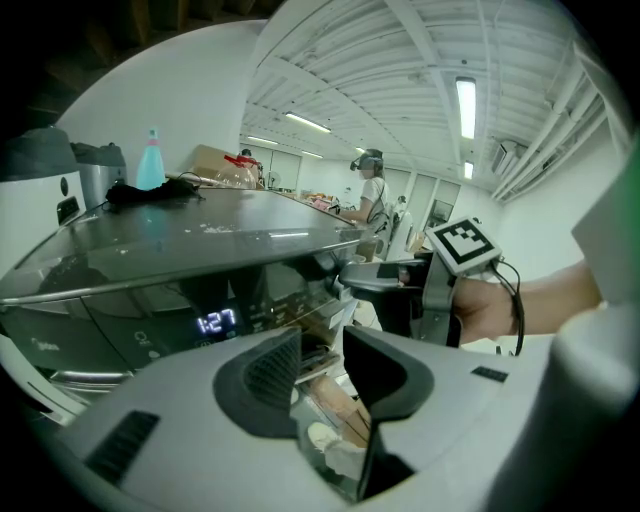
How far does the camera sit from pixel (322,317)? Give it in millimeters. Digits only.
233
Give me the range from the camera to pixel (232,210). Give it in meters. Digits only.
0.238
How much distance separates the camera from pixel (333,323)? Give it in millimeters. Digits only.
275
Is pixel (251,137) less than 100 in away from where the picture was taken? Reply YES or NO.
NO
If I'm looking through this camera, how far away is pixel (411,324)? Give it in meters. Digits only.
0.137
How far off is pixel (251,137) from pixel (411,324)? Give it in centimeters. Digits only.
677.3
